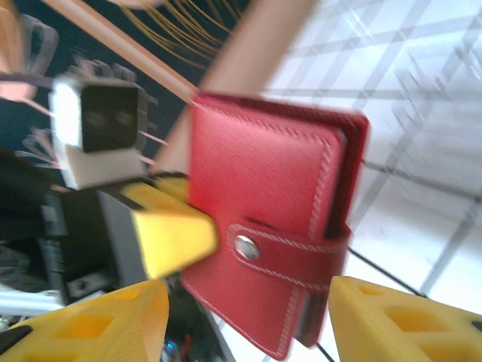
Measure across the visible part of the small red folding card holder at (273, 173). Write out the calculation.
Actual size ≈ 10.3 cm
Edge pixels: (248, 339), (281, 103)
Size in pixels = √((281 - 248)² + (339 - 103)²) = 238 px
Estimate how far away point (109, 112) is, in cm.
17.4
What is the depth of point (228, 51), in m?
0.704
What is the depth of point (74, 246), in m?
0.165
